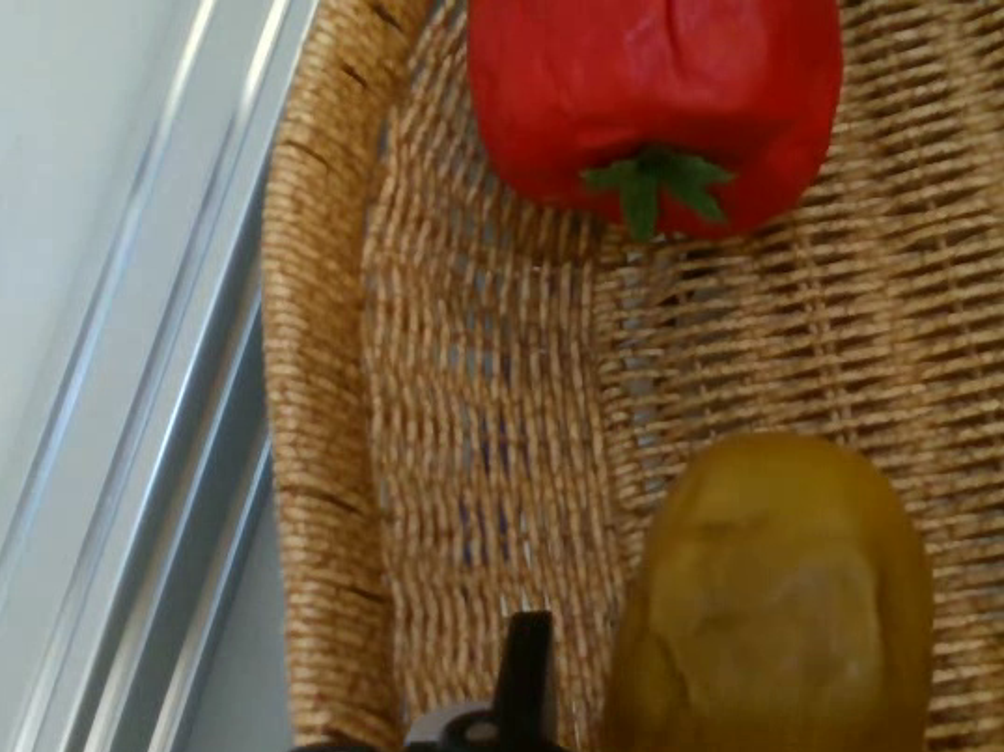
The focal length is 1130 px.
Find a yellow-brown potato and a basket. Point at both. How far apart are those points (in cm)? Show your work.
Yellow-brown potato: pixel (769, 691), depth ≈ 17.9 cm
Basket: pixel (497, 374), depth ≈ 25.8 cm
Difference across the image ≈ 7.4 cm
Depth difference = 25.8 - 17.9 = 7.9 cm
Total distance = sqrt(difference across the image^2 + depth difference^2) = sqrt(7.4^2 + 7.9^2) = 10.8 cm
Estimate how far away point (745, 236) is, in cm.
26.1
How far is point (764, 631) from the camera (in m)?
0.18
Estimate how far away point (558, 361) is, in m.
0.26
